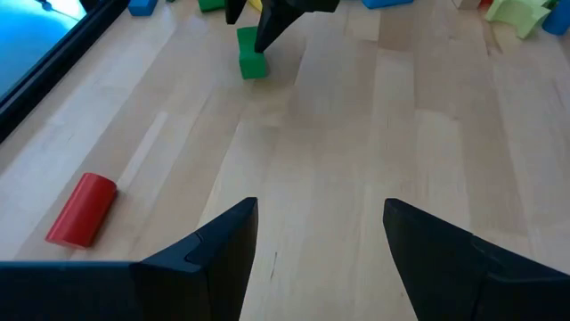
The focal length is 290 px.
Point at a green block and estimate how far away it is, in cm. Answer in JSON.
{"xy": [252, 59], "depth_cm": 32.6}
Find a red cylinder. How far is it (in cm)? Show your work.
Position in the image: (77, 223)
Edge pixels: (66, 245), (104, 178)
Apparent size = sqrt((104 - 66)**2 + (245 - 178)**2) = 77 px
Physical size ~ 6.0 cm
Distance from the camera = focal length * physical size / apparent size = 290 * 6.0 / 77 = 22.6 cm
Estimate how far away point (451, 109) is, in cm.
31.7
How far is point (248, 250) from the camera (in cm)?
9.1
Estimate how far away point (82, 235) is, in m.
0.230
